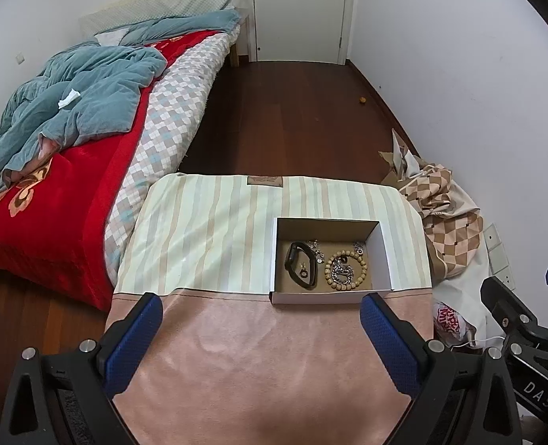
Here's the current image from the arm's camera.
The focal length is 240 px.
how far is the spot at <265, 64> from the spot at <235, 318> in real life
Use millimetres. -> Estimated: 2205 millimetres.
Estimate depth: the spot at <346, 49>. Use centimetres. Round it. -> I'd estimate 181 centimetres.
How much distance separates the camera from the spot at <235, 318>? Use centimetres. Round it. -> Estimated at 35 centimetres.
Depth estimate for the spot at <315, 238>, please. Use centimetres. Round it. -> Its depth is about 42 centimetres.
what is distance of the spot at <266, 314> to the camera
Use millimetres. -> 359 millimetres from the camera.
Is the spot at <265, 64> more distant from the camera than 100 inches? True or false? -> False.
